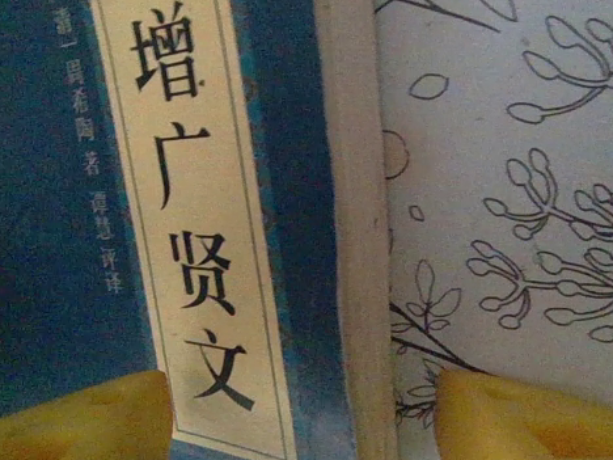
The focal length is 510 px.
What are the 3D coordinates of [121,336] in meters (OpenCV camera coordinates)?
(-0.041, 0.023, 0.113)

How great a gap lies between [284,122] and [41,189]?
0.069 metres

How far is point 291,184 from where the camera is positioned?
82 millimetres

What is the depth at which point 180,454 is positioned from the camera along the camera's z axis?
0.112m

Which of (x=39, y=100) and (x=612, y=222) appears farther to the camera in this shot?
(x=39, y=100)

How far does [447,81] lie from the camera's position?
3.27 inches

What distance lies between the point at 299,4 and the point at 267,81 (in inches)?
0.49

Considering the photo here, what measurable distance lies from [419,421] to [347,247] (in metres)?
0.040

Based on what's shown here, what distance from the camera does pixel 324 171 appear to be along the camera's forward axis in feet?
0.260

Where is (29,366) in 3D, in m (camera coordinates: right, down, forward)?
(-0.072, 0.035, 0.132)

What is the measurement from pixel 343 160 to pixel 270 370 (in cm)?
4.1

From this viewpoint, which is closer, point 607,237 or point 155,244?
point 607,237

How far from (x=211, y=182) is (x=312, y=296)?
1.04 inches

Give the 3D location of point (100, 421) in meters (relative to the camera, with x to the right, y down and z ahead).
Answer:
(-0.029, 0.027, 0.073)

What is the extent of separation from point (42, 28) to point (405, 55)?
76 mm

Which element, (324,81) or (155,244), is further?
(155,244)

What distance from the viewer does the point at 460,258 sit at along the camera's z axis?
0.089m

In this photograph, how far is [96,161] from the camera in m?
0.104

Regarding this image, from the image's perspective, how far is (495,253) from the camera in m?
0.086

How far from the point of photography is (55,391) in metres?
0.130

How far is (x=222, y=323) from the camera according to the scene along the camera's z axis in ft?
0.318
